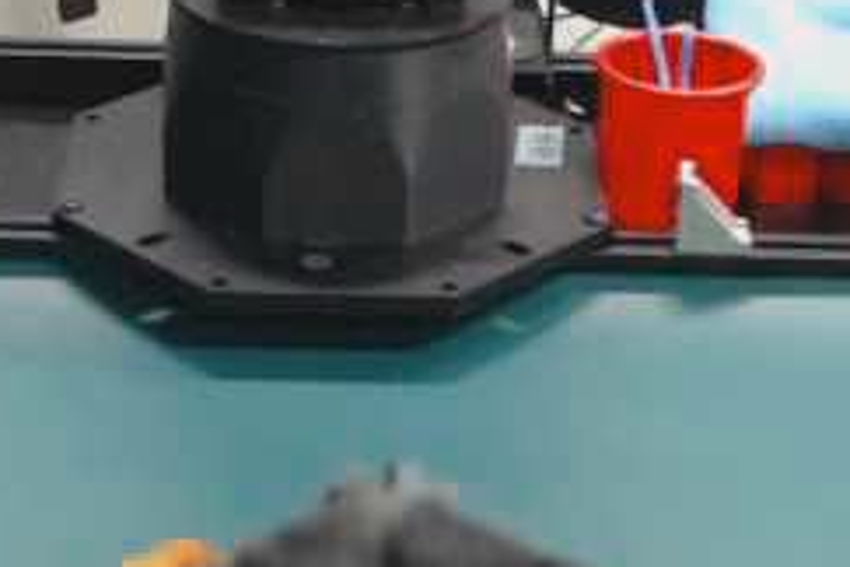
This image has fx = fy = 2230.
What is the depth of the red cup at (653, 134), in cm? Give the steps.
Physical span ≈ 5.2 cm
Edges: (599, 134), (743, 134)
Apparent span = 743 − 599 = 144 px
Depth = focal length × physical span / apparent span = 2230 × 5.2 / 144 = 80.5 cm
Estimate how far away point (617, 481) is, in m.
0.69
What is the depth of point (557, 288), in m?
0.80
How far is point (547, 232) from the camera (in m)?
0.78
